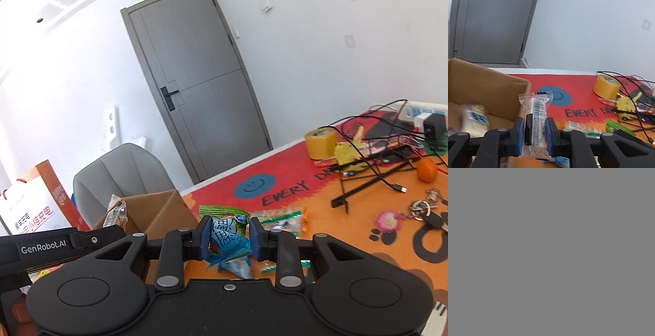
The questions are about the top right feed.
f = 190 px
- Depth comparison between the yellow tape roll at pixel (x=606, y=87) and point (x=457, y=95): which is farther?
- the yellow tape roll at pixel (x=606, y=87)
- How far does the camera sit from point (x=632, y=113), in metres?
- 0.497 metres
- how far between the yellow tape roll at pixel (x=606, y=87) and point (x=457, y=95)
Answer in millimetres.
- 408 millimetres
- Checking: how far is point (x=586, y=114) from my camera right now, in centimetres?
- 45.4 centimetres
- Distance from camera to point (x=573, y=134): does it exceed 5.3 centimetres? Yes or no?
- yes
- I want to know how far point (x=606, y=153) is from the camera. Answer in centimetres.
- 8.6 centimetres
